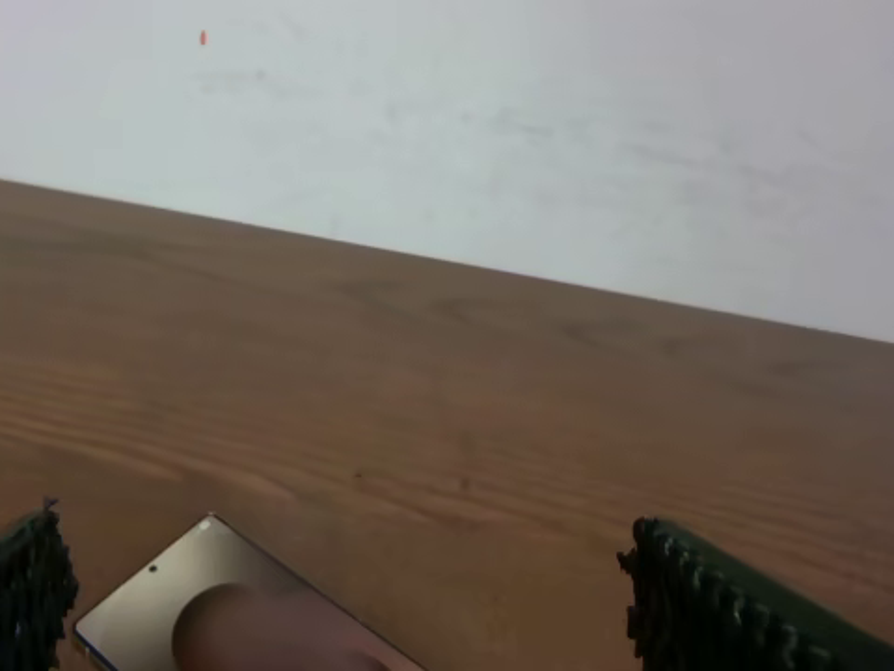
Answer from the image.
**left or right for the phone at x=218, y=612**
left

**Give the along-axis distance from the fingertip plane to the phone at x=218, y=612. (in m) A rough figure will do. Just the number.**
0.10

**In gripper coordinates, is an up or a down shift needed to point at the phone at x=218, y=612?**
down

